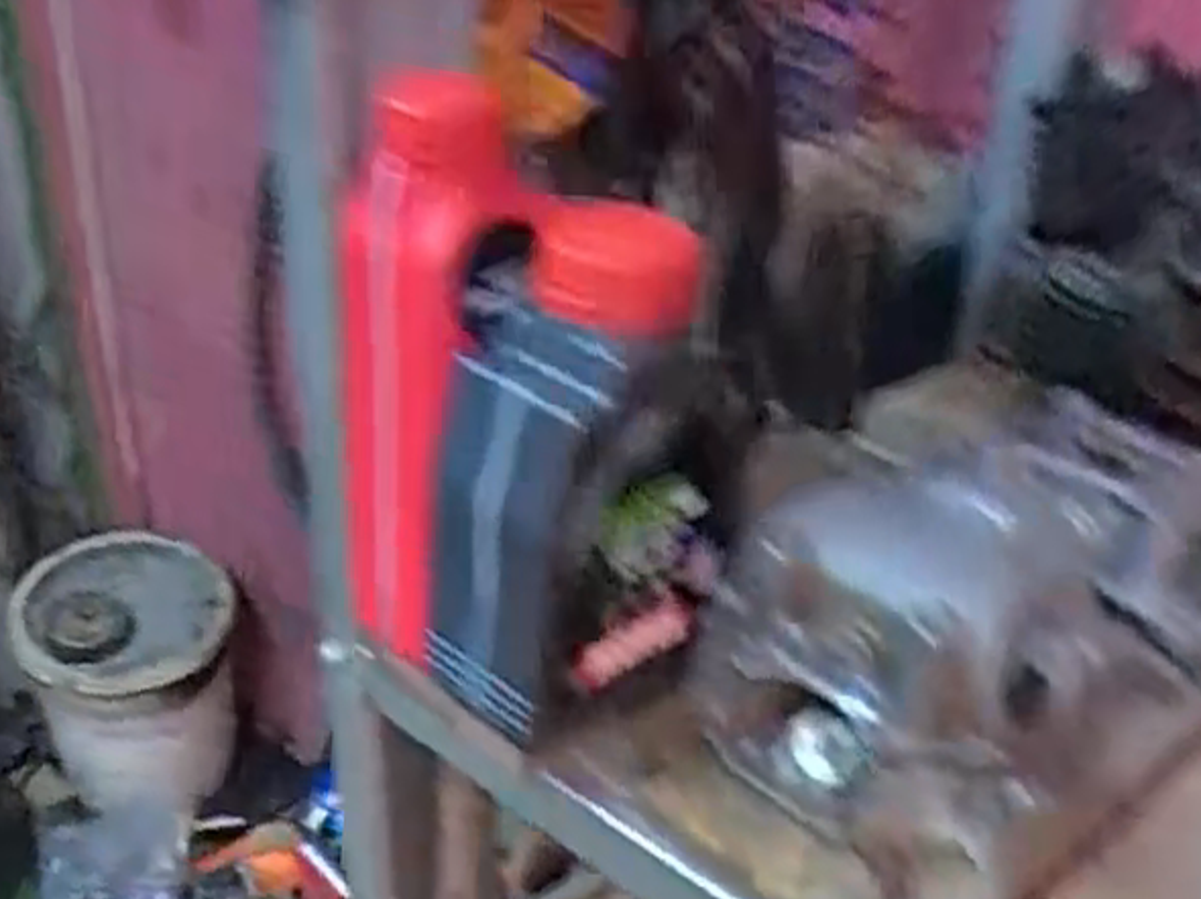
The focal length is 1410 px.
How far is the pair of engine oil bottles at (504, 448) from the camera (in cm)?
56.5
